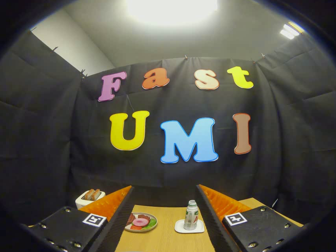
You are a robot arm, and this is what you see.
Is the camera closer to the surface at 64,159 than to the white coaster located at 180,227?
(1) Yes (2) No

(2) No

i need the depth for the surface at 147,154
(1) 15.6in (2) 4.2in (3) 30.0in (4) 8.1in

(3) 30.0in

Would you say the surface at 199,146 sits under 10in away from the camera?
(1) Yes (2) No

(2) No

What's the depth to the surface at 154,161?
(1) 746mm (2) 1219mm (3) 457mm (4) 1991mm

(1) 746mm

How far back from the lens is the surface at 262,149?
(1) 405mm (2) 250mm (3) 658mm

(3) 658mm

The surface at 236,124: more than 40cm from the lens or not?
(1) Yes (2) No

(1) Yes

